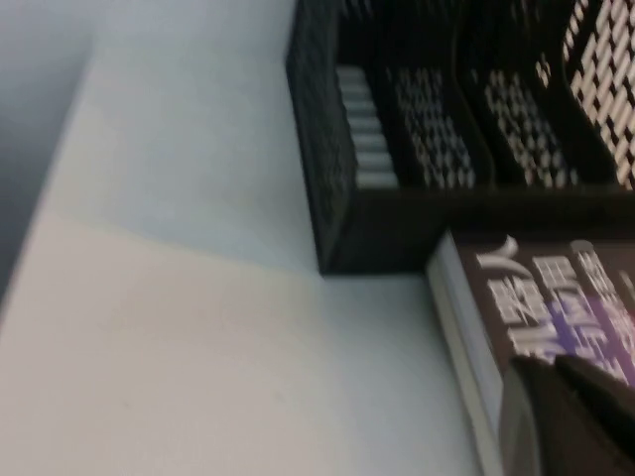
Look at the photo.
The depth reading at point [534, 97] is 0.53 m.
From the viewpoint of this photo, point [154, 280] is 0.37 m away.
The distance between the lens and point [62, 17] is 0.54 m.
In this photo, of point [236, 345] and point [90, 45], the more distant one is point [90, 45].
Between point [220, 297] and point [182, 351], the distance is 0.04 m.
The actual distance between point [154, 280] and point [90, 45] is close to 0.25 m.
